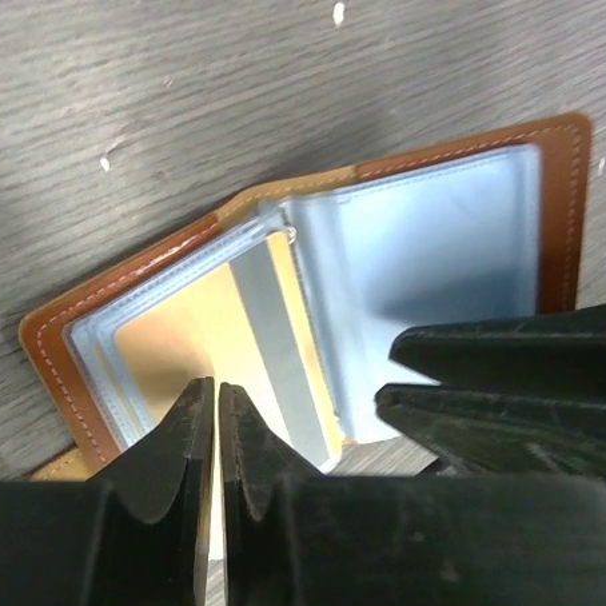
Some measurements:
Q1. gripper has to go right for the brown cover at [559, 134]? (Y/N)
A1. Y

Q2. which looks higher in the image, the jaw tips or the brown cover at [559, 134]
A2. the brown cover at [559, 134]

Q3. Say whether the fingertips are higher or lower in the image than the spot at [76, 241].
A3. lower

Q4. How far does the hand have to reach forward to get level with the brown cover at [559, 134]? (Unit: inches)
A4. 1.8

